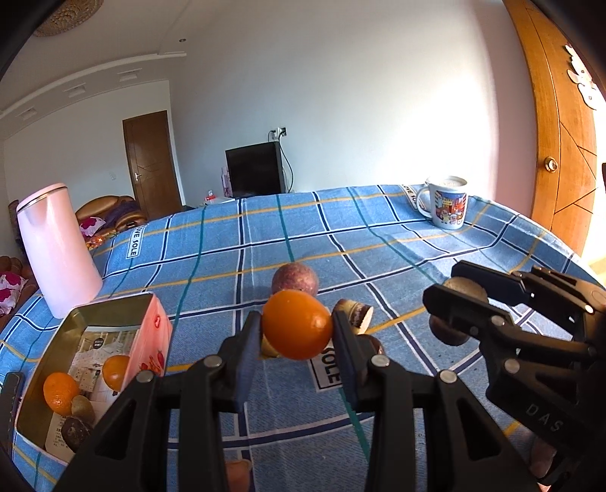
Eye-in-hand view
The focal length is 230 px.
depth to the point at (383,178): 122.5 cm
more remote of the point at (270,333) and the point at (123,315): the point at (123,315)
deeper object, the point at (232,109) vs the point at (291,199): the point at (232,109)
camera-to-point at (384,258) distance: 31.9 cm
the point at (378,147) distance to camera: 115.9 cm
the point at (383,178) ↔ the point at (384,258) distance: 108.7 cm
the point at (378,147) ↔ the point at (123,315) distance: 135.7 cm
